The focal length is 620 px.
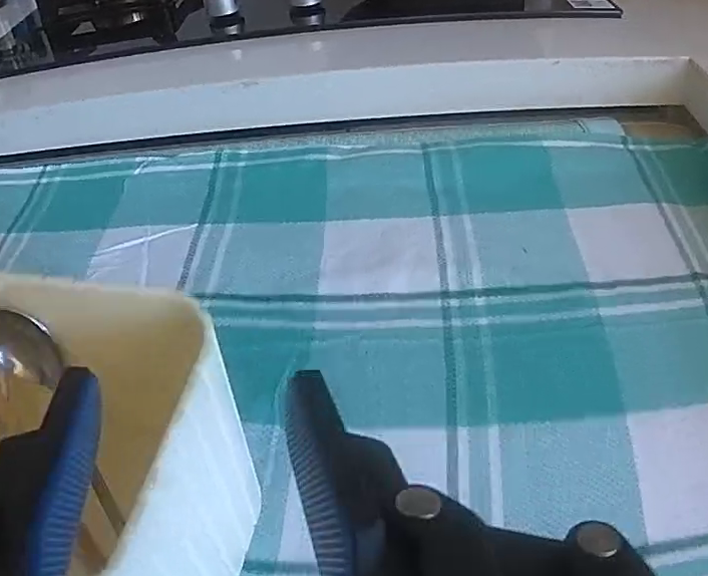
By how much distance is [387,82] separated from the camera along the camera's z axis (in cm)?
49.9

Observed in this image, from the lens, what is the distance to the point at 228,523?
234 millimetres

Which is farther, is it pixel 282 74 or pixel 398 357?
pixel 282 74

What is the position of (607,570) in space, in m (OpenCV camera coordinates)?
(0.036, 0.038, 0.073)

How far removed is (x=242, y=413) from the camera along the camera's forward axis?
32.6cm

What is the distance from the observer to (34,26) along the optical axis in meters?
0.686

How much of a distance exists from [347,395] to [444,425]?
0.056m

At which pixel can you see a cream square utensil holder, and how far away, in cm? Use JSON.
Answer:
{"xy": [201, 410], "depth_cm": 19.1}

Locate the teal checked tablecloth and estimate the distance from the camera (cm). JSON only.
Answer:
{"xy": [501, 290], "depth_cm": 38.2}

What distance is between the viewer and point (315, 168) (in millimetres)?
486

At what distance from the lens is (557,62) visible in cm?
48.7

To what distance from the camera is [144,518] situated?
0.156 metres

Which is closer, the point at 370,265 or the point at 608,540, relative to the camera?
the point at 608,540

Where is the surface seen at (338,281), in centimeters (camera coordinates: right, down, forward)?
(-1.0, -0.4, 39.7)

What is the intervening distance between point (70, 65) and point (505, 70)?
1.440 ft

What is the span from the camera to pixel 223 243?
42.9 centimetres

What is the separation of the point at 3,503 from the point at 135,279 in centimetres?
35.3

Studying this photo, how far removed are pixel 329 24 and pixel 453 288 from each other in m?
0.319
